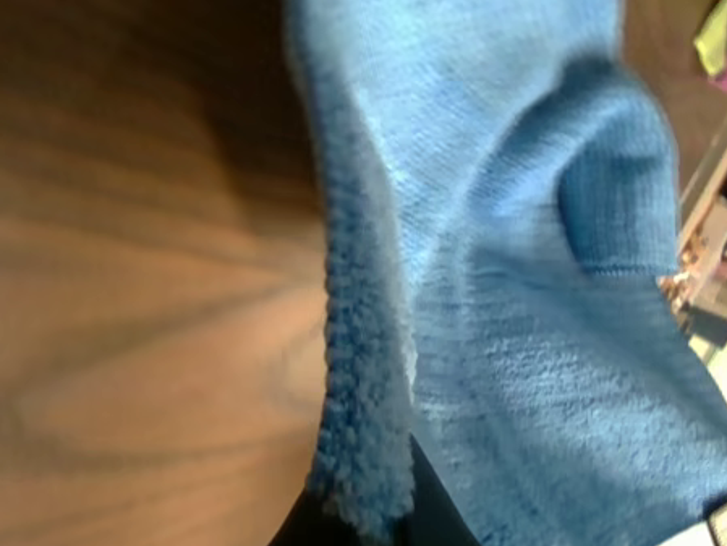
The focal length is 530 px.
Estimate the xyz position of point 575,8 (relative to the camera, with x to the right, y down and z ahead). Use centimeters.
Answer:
(8.7, -10.9, 21.5)

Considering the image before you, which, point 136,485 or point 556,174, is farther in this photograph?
point 556,174

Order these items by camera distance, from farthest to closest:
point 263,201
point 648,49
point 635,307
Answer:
1. point 648,49
2. point 635,307
3. point 263,201

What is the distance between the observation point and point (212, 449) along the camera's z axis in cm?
19.1

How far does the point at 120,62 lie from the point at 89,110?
0.012 metres

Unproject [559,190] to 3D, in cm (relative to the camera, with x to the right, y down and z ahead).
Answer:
(9.2, -3.9, 24.5)

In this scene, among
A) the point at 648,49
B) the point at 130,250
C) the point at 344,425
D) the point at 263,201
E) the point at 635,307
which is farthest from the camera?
the point at 648,49

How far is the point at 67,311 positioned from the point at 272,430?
0.376 ft

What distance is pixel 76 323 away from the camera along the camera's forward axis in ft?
0.412

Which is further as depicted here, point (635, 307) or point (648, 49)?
point (648, 49)

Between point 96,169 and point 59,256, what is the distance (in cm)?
2.1

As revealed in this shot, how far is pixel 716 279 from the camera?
1615 millimetres

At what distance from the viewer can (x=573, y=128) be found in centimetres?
22.3

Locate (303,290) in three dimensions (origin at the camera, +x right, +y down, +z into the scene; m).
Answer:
(-0.021, 0.006, 0.188)

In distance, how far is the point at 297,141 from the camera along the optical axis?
152 millimetres

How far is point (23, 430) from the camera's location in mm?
128

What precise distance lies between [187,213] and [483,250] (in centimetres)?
13.0

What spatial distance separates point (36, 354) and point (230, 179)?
6.3 centimetres

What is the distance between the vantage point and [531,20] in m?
0.200

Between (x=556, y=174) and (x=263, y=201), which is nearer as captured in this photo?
(x=263, y=201)

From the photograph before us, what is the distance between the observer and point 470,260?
0.217 m

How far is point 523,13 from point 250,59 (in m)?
0.120

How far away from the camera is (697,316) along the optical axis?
159.7cm
